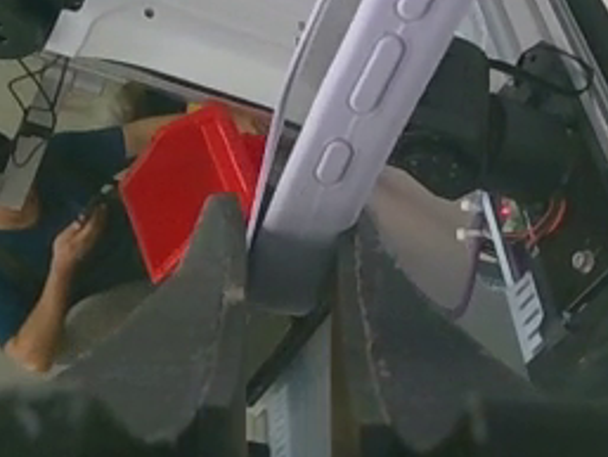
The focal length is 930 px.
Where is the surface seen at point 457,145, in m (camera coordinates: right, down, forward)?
(0.090, -0.049, 0.541)

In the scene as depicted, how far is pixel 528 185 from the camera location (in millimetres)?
584

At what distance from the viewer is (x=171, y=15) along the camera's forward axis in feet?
1.521

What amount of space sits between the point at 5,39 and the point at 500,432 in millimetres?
446

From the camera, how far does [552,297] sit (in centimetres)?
58.0

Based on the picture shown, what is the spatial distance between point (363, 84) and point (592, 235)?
473 millimetres

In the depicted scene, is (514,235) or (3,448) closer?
(3,448)

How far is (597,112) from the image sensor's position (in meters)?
0.593

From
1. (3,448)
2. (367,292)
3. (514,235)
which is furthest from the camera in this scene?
(514,235)

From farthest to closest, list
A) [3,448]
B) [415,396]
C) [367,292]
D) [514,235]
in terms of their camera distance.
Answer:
[514,235] > [367,292] > [415,396] > [3,448]

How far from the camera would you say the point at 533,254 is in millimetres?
606

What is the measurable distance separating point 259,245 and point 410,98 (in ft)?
0.091

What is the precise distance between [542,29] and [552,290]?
0.680 ft

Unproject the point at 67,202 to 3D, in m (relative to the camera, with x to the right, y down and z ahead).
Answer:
(-0.604, -0.070, 2.366)

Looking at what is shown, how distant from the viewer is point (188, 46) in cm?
47.3

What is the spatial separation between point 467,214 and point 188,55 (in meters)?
0.300

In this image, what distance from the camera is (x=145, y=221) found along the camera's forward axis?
100.7 centimetres

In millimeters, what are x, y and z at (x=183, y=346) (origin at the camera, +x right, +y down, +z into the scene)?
(-11, 11, 90)

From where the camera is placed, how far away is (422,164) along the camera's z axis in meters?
0.543

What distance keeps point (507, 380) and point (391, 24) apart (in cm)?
4.7

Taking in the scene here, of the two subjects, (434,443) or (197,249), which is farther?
(197,249)

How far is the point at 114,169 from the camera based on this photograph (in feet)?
8.147
